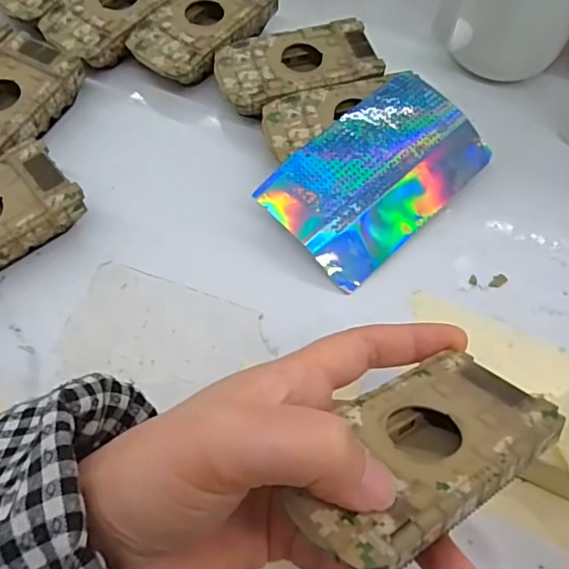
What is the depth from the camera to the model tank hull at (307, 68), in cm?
33.4
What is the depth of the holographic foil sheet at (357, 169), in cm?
30.0
